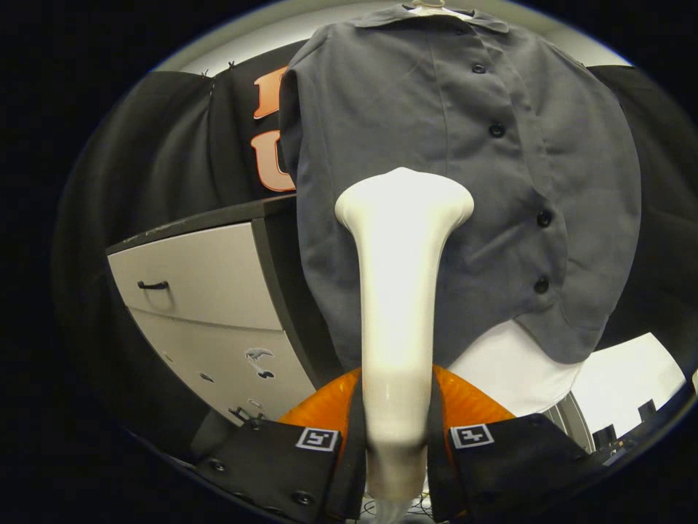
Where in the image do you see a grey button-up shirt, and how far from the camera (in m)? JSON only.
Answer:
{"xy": [507, 189], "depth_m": 0.175}

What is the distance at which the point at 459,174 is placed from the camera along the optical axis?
0.628ft

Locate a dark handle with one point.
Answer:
(156, 286)

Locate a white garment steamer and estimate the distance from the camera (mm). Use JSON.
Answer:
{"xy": [398, 292], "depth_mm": 127}

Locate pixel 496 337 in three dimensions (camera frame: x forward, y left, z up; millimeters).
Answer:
(229, -175, -107)

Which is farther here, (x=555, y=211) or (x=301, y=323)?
(x=301, y=323)

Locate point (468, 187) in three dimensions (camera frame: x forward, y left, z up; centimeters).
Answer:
(19.1, -11.0, 8.3)

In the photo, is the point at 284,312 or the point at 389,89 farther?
the point at 284,312

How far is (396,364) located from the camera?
0.107m

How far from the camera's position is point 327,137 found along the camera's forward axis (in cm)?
21.0

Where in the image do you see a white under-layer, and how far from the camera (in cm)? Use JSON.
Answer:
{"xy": [529, 372], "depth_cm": 22.9}

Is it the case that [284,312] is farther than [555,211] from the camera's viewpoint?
Yes

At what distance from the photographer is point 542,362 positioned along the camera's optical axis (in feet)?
0.727

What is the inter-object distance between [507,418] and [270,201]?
285mm

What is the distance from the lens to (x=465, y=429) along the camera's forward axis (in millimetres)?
56

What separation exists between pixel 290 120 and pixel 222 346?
0.415m

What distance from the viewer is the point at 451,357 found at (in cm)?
23.6

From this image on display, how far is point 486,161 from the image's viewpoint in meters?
0.178

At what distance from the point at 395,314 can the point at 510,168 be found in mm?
194

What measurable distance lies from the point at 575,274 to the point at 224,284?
44.6 cm

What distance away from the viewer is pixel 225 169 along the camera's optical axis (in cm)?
95.6
